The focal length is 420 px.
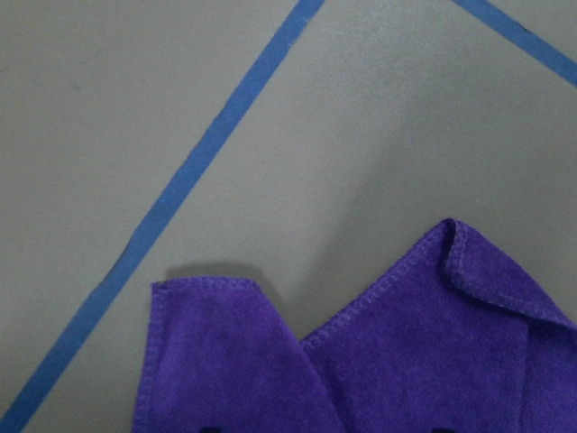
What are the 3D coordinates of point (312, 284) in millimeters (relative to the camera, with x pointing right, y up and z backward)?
(12, -35, -211)

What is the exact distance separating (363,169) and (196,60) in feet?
0.342

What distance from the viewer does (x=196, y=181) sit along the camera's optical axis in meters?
0.211

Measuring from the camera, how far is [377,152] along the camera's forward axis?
219mm

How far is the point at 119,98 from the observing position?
212mm

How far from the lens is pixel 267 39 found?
0.221 metres

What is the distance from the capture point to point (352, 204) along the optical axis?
21.6cm

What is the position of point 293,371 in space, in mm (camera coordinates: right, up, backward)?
(2, -74, -197)

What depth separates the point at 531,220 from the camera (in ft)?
0.725

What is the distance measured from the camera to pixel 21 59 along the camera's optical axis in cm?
21.1

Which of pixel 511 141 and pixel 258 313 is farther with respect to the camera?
pixel 511 141

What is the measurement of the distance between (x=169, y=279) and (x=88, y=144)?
79 mm

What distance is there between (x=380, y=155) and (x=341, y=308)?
0.082 m

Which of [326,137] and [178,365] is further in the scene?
[326,137]

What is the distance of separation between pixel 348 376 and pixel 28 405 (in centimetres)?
15.3

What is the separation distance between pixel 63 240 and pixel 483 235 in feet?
0.697

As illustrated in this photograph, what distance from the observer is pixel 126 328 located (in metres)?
0.202

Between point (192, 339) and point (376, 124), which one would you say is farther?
point (376, 124)

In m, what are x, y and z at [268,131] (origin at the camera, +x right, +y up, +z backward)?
(-0.011, 0.043, -0.216)

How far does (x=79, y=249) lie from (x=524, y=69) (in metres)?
0.253

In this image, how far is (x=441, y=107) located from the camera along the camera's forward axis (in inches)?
8.80
